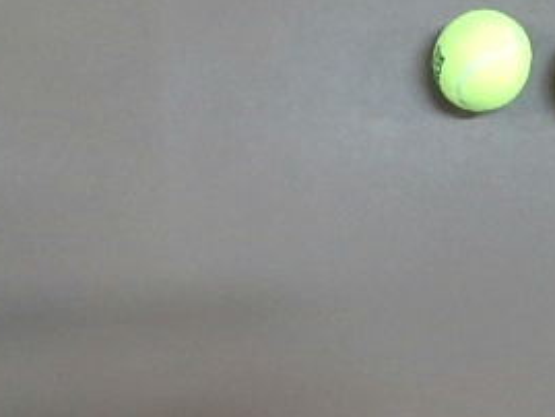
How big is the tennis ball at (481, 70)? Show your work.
Real size: about 6.7 cm
Edges: (481, 9), (481, 110)
Apparent size = 110 - 9 = 101 px
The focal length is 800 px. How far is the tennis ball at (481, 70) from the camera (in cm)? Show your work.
Distance from the camera = focal length * real size / apparent size = 800 * 6.7 / 101 = 53.1 cm
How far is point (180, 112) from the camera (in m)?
0.599
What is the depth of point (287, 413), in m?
0.641
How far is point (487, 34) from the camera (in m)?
0.531
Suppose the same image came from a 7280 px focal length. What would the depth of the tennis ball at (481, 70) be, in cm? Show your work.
Distance from the camera = focal length * real size / apparent size = 7280 * 6.7 / 101 = 482.9 cm
